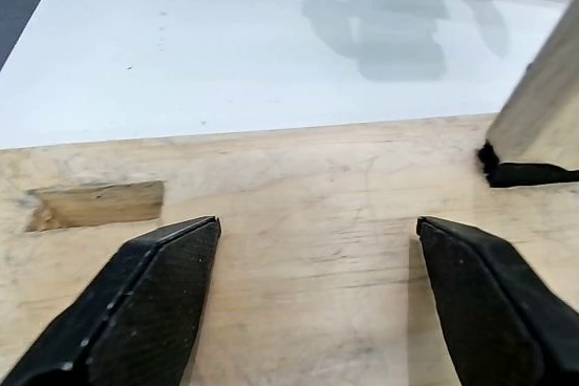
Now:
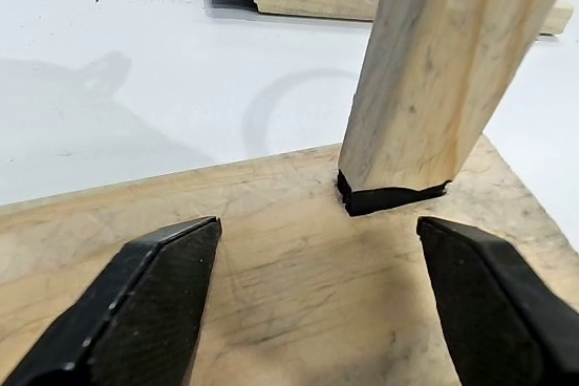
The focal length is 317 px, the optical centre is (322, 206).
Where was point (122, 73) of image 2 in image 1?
[306, 30]
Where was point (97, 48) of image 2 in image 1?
[282, 4]
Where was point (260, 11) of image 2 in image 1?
out of view
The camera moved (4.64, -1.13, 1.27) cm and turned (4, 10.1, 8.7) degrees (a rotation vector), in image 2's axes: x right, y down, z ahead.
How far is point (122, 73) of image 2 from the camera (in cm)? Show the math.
Same point in image 1: (306, 30)
Lens distortion: small
Corrected for the turn = (306, 30) rotated by (-4, -10.1, -8.7) degrees = (226, 61)
Parallax in x = 226 - 122 = 104 px
Pixels from centre = 226 - 322 = -96 px
Depth = (focal length * move right - pixels from centre * move ahead) / parallax = (317 * 4.64 - (-96) * 1.27) / 104 = (1470.88 - (-121.92)) / 104 = 1592.8 / 104 = 15.3 cm
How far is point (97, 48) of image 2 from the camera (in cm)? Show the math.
Same point in image 1: (282, 4)
Lens distortion: small
Corrected for the turn = (282, 4) rotated by (-4, -10.1, -8.7) degrees = (197, 38)
Parallax in x = 197 - 97 = 100 px
Pixels from centre = 197 - 322 = -125 px
Depth = (focal length * move right - pixels from centre * move ahead) / parallax = (317 * 4.64 - (-125) * 1.27) / 100 = (1470.88 - (-158.75)) / 100 = 1629.63 / 100 = 16.3 cm
